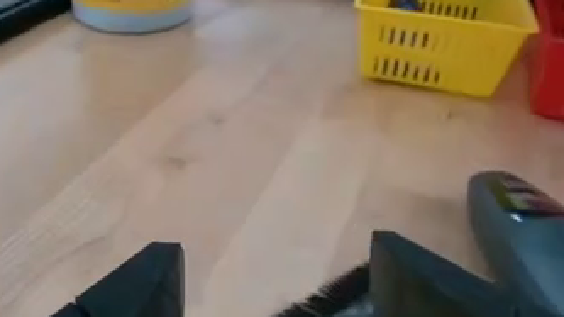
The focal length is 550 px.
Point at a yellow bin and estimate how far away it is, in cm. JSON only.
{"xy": [442, 44], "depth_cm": 35.1}
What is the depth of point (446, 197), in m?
0.29
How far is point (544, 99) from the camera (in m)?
0.34
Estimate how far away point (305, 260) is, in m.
0.25
